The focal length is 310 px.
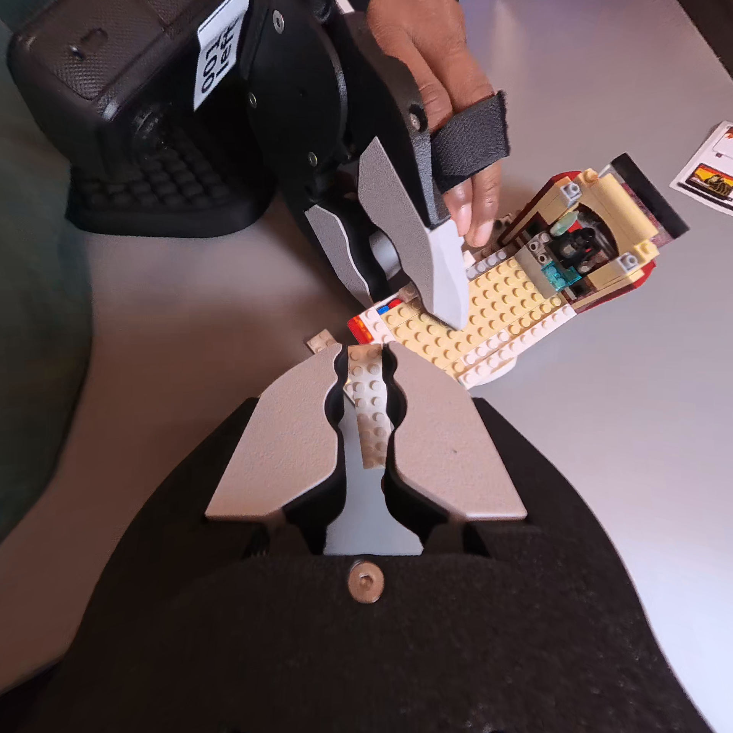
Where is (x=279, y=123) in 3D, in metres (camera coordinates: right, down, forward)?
(-0.040, -0.112, 0.142)

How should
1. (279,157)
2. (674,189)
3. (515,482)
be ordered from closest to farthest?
(515,482) < (279,157) < (674,189)

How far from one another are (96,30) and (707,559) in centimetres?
31.3

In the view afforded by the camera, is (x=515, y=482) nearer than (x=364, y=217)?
Yes

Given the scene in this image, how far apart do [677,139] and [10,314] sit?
18.65 inches

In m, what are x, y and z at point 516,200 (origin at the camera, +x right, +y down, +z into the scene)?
(0.112, -0.124, 0.230)

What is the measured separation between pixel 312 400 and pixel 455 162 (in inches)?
4.49

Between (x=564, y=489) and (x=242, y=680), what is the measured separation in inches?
2.65

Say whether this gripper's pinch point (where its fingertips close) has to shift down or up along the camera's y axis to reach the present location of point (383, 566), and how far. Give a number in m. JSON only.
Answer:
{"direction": "down", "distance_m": 0.042}

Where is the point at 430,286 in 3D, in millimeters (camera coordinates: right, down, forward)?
(30, -37, 144)

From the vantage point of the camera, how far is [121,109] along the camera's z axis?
87mm

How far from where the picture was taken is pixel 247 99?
14.7 centimetres

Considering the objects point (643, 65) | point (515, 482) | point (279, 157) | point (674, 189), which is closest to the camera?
point (515, 482)

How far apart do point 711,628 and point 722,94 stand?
14.70 inches

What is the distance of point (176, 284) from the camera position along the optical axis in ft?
0.76

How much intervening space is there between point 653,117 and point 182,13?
33.2 cm

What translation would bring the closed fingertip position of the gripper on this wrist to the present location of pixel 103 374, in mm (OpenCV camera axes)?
(-182, 14, 69)

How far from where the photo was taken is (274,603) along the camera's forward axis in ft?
0.15

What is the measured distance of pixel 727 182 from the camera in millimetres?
218

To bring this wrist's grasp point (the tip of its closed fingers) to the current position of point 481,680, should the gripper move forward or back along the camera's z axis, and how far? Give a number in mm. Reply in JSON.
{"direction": "back", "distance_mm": 104}

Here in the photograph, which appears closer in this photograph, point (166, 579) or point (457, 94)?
point (166, 579)

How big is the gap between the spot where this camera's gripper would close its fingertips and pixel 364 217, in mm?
78

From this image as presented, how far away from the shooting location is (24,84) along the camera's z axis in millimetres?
80

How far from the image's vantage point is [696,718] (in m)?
0.04

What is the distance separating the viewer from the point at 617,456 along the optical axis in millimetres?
170

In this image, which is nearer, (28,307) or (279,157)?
(279,157)

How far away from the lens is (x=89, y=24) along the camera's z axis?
0.08 meters
